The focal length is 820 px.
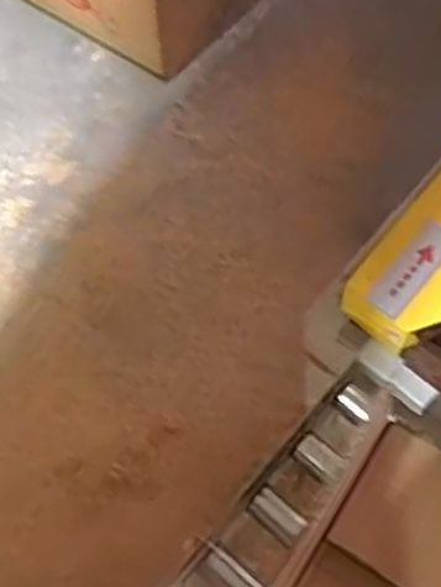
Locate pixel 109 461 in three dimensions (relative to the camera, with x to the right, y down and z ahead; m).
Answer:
(-0.172, 0.263, 1.362)

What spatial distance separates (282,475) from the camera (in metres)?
0.671

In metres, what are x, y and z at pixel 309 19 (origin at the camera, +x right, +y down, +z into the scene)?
(0.191, -0.590, 1.713)

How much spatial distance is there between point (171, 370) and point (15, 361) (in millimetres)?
292

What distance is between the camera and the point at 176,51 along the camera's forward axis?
1511 mm

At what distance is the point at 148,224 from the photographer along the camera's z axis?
4.968ft

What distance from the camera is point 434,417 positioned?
67.1cm

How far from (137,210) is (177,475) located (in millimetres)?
479

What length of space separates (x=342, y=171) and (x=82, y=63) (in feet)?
1.882

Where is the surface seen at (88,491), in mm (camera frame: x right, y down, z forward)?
(-203, 306, 1353)

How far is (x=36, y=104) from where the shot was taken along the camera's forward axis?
165.4 cm

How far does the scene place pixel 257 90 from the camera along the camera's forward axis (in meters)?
1.710

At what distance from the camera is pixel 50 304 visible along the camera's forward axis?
151.4cm

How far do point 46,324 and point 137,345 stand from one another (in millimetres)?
178

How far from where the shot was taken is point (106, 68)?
1.628 metres

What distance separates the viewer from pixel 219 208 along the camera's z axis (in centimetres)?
151.7

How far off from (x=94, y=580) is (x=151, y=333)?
0.393 metres

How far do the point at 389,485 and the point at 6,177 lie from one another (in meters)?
1.200
